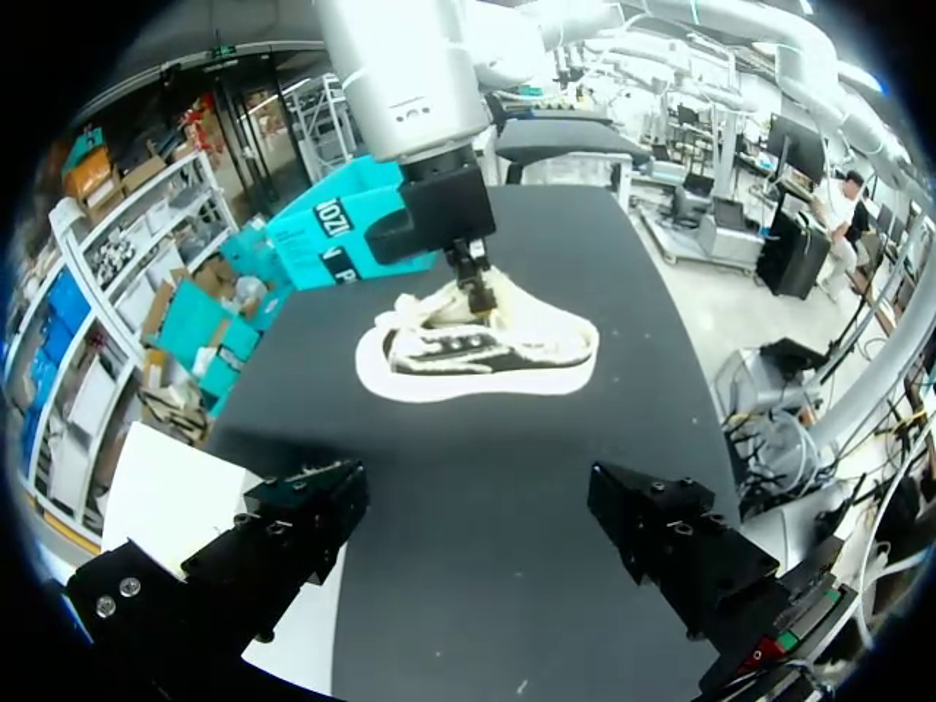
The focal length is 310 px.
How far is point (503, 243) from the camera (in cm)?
51.9
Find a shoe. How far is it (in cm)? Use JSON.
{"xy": [427, 351], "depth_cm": 28.1}
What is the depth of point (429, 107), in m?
0.154
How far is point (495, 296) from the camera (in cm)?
29.2
